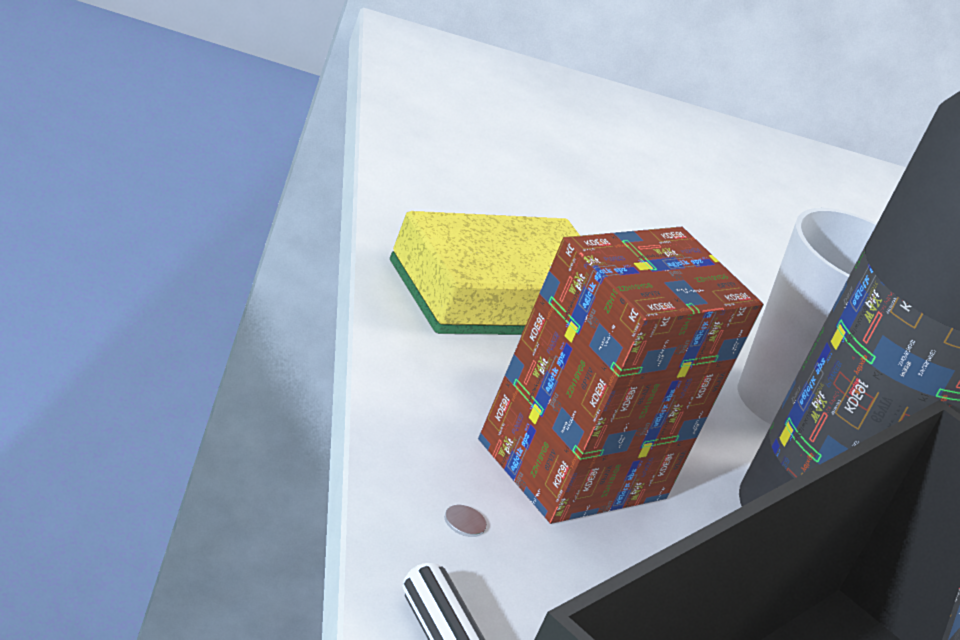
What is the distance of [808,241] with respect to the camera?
1.065m

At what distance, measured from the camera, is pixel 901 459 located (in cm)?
89.4

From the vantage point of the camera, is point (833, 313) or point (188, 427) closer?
point (833, 313)

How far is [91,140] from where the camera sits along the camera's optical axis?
2.898m

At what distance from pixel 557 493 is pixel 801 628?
134 millimetres

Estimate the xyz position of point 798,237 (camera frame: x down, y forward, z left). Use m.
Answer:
(-0.044, 1.023, -0.170)

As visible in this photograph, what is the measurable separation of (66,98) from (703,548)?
93.65 inches

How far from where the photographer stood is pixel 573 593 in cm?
89.0

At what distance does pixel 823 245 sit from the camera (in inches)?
42.19

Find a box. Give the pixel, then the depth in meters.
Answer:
(617,370), 0.878 meters

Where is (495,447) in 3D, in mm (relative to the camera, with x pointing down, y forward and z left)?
(63, 953, -8)

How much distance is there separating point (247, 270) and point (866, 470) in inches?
77.24

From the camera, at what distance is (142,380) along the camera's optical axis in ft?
8.077

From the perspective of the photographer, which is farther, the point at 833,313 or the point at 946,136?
the point at 833,313

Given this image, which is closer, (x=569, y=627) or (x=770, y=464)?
(x=569, y=627)

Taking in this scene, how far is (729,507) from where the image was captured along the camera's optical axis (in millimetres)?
989

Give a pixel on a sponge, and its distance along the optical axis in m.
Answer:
(476, 267), 1.033 m

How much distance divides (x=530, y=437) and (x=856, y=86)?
56.6cm

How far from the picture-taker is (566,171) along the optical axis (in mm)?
1237
